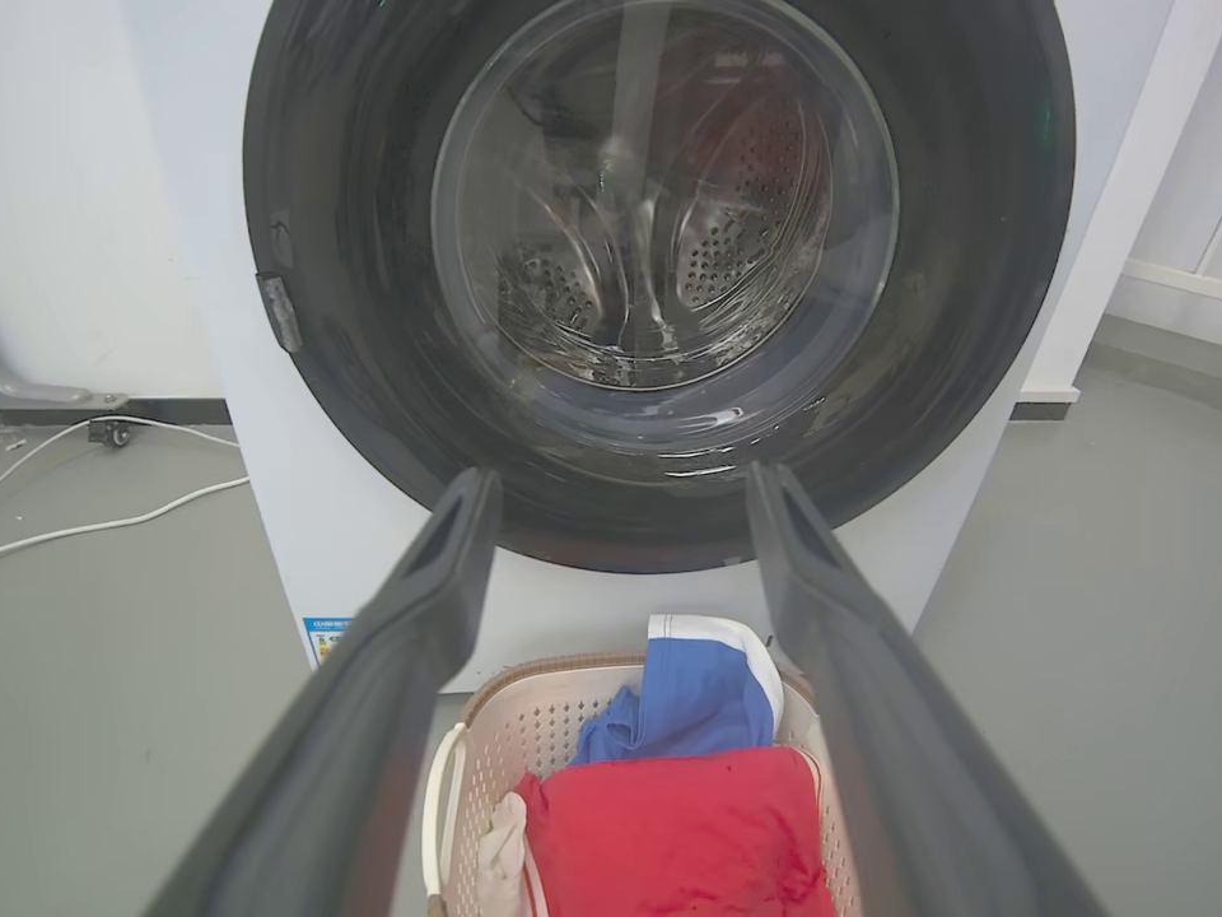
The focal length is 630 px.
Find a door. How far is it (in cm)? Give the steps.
Position in the image: (353, 191)
Edges: (259, 287), (1043, 287)
Apparent size = 1043 − 259 = 784 px
Real size ≈ 48.5 cm
Distance from the camera = focal length × real size / apparent size = 630 × 48.5 / 784 = 39.0 cm
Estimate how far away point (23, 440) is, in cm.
100.2
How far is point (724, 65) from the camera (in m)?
0.382
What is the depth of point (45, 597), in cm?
74.3
